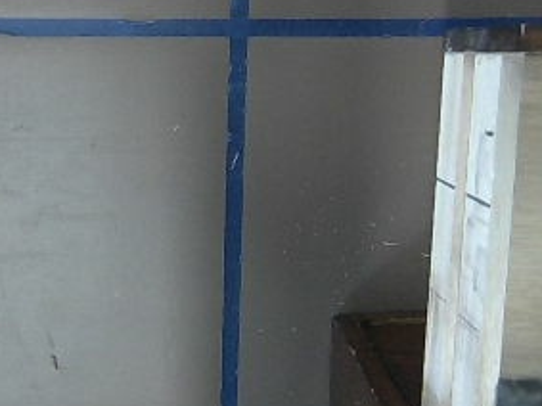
what depth is the surface at (263, 397) at
Use a full sentence. The depth at the surface at (263, 397) is 53.6 centimetres.
how far away is the surface at (489, 313) from the surface at (405, 83)
Use a full sentence. The surface at (405, 83) and the surface at (489, 313) are 18.1 centimetres apart.
please estimate depth for the surface at (246, 184)
Use a full sentence. Relative to the camera, the surface at (246, 184) sits at a depth of 50.1 centimetres.
Could you tell me how far apart the surface at (267, 190) and the surface at (246, 184) really are? Use a full sentence. The surface at (246, 184) lies at a distance from the surface at (267, 190) of about 1.2 centimetres.
In terms of distance to the camera, which is greater: the surface at (489, 313) or the surface at (307, 355)? Use a full sentence. Measured from the camera, the farther of the surface at (489, 313) and the surface at (307, 355) is the surface at (307, 355).
I'd like the distance from the camera to the surface at (405, 83). Use a full sentence. Seen from the camera, the surface at (405, 83) lies at a depth of 49.9 centimetres.
Measure the straight-line distance from the surface at (263, 397) to the surface at (79, 380). Use a full sentence. The segment joining the surface at (263, 397) and the surface at (79, 380) has a length of 10.9 centimetres.
